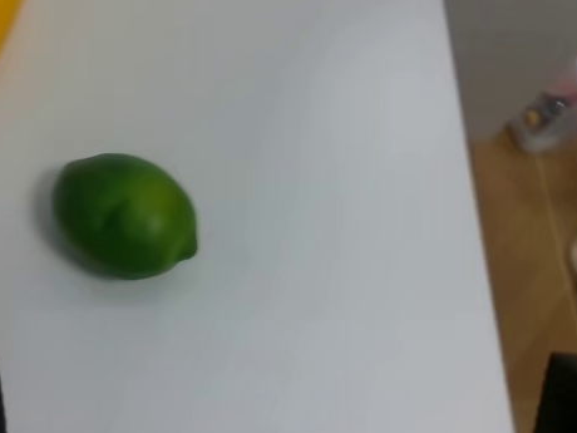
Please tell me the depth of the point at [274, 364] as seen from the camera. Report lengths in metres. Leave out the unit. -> 0.455
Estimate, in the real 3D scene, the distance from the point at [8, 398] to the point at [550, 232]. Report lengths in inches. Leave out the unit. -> 43.8
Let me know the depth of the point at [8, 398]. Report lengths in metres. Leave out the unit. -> 0.407
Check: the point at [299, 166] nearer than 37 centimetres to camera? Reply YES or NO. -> NO.
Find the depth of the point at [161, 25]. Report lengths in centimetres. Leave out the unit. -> 53.1
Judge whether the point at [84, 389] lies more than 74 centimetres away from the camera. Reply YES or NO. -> NO.
